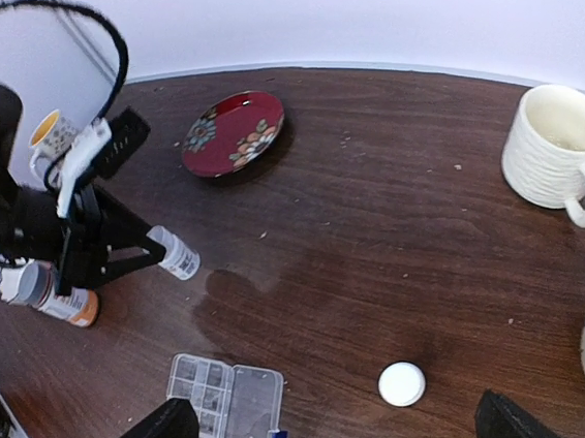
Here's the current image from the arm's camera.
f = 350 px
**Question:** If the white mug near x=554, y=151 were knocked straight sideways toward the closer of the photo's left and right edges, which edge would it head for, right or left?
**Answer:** right

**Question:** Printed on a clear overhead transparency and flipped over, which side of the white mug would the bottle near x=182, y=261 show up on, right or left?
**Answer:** right

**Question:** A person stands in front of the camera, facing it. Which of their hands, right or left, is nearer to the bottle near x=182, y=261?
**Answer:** right

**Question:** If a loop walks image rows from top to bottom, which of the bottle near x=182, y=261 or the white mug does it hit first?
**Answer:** the white mug

